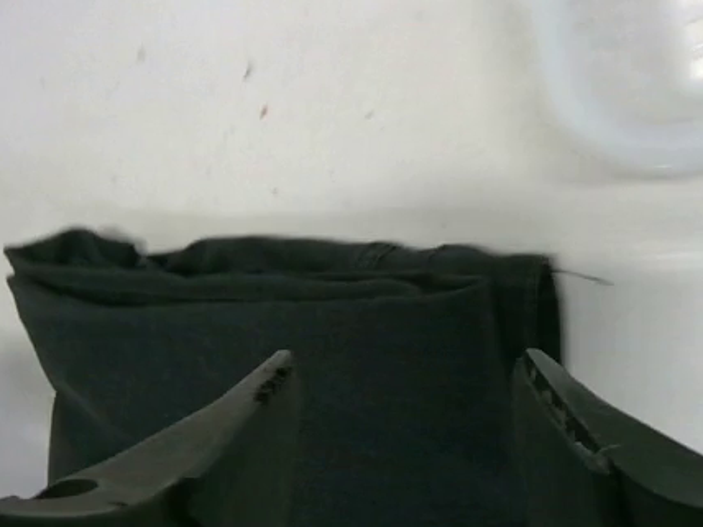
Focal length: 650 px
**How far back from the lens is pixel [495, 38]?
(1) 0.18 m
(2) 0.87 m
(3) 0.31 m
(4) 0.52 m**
3

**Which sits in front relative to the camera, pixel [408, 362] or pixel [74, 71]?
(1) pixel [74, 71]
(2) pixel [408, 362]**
2

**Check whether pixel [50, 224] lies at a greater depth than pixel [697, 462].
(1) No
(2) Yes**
2

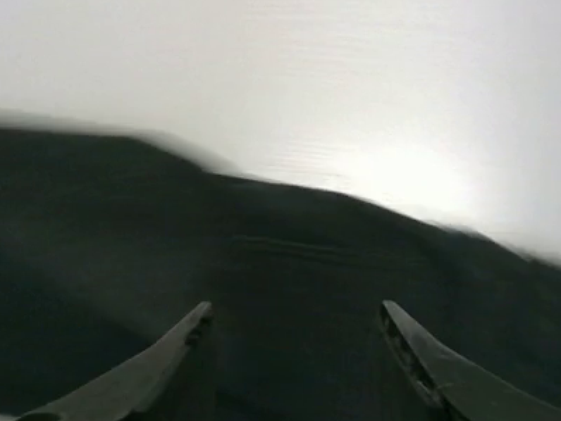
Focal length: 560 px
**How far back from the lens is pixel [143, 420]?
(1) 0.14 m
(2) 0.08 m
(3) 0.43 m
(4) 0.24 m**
2

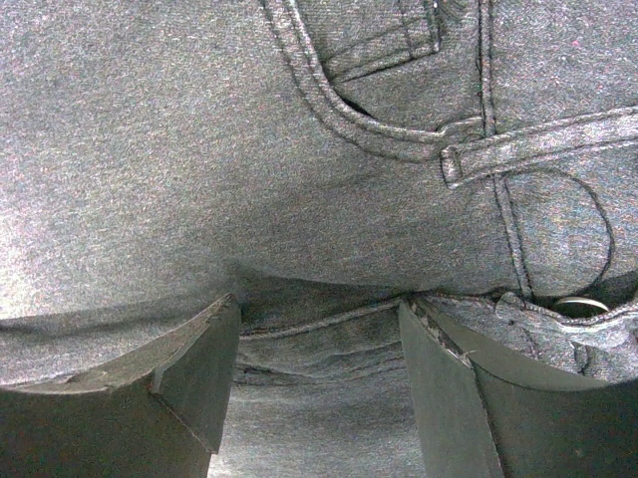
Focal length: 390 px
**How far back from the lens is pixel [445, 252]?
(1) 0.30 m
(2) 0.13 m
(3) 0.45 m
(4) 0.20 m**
2

